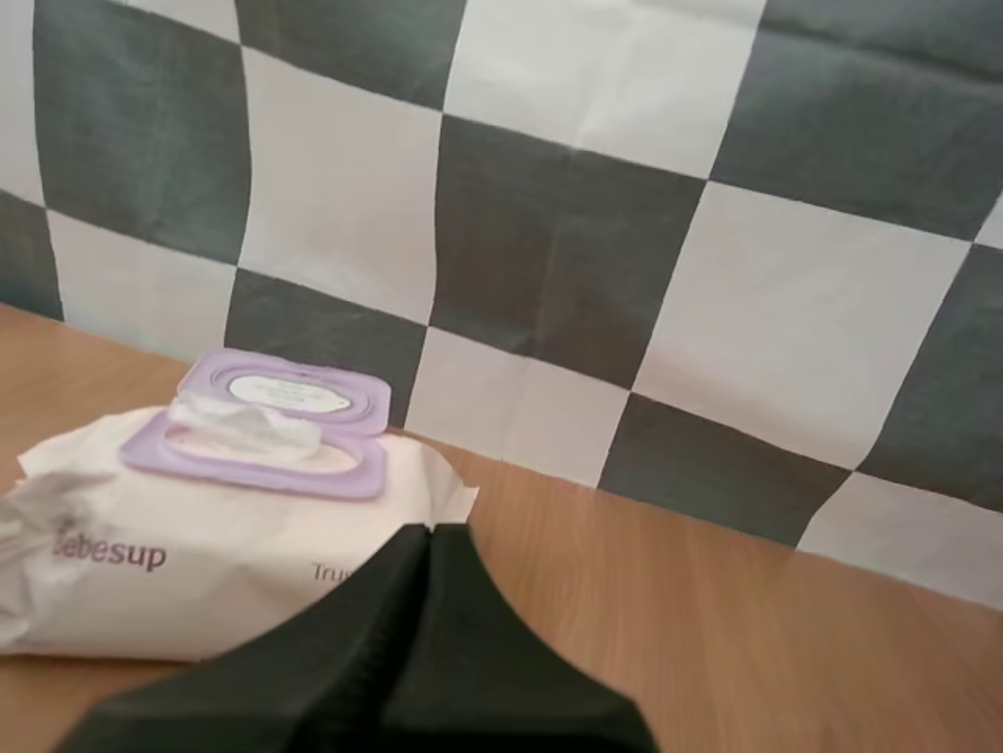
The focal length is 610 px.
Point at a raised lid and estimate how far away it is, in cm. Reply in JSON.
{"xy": [286, 391], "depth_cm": 35.0}
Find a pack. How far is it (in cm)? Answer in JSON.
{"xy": [220, 526], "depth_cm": 23.9}
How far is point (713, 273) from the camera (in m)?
0.370
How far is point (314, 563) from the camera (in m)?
0.241
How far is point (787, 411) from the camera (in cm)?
40.3
